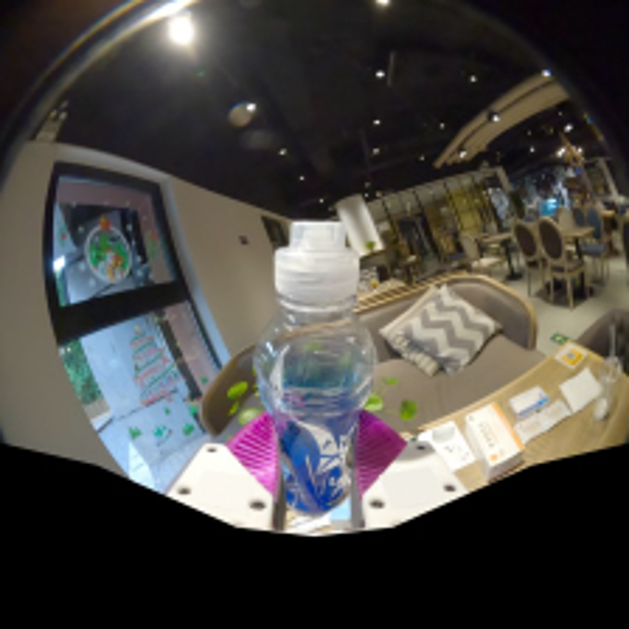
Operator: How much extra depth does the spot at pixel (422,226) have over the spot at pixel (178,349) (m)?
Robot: I'd say 3.96 m.
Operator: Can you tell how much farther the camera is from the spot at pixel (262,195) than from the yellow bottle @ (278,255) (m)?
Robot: I can't find the yellow bottle in this picture.
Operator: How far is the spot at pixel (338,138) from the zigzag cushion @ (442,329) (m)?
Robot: Roughly 3.29 m in a straight line.
